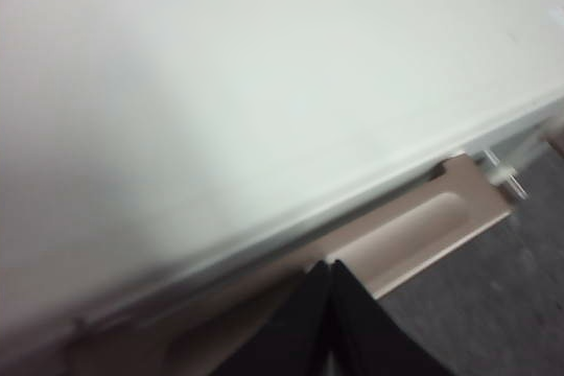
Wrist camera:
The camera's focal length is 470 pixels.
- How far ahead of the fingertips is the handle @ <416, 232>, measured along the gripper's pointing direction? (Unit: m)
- 0.019 meters.
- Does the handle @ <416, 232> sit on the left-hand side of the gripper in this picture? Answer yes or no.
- No.
